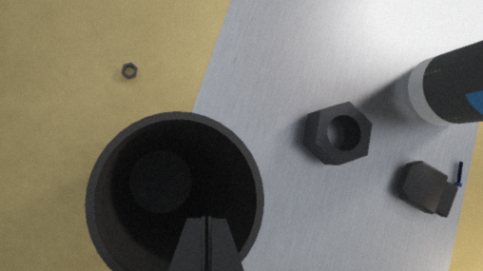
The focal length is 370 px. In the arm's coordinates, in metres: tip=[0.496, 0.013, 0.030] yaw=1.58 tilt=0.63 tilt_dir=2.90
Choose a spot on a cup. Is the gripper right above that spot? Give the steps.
Cup: at (169, 193)
Going straight down, the gripper lands at: (171, 192)
Error right in the picture ≈ -0.002 m
Error up in the picture ≈ -0.001 m
Picture right, in the arm's axes = (cos(yaw), sin(yaw)) = (cos(1.58), sin(1.58)) = (-0.009, 1.000)
Picture up, in the arm's axes = (-sin(yaw), cos(yaw)) = (-1.000, -0.009)
Move = error right × picture right + error up × picture up = -0.002 × (-0.009, 1.000) + (-0.001) × (-1.000, -0.009) = (0.001, -0.002) m
Target = tip + move = (0.496, 0.013) + (0.001, -0.002) = (0.497, 0.011) m
Distance to move = √(0.001² + (-0.002)²) = 0.002 m
Lined up (within 0.02 m)? 0.002 < 0.02, so yes
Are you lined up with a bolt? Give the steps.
Bolt: at (459, 175)
Going straight down, the gripper lands at: (171, 192)
Error right in the picture ≈ 0.216 m
Error up in the picture ≈ 0.010 m
Picture right, in the arm's axes = (cos(yaw), sin(yaw)) = (cos(1.58), sin(1.58)) = (-0.009, 1.000)
Picture up, in the arm's axes = (-sin(yaw), cos(yaw)) = (-1.000, -0.009)
Move = error right × picture right + error up × picture up = 0.216 × (-0.009, 1.000) + 0.010 × (-1.000, -0.009) = (-0.012, 0.216) m
Target = tip + move = (0.496, 0.013) + (-0.012, 0.216) = (0.484, 0.229) m
Distance to move = √((-0.012)² + 0.216²) = 0.216 m
Lined up (within 0.02 m)? 0.216 ≥ 0.02, so no
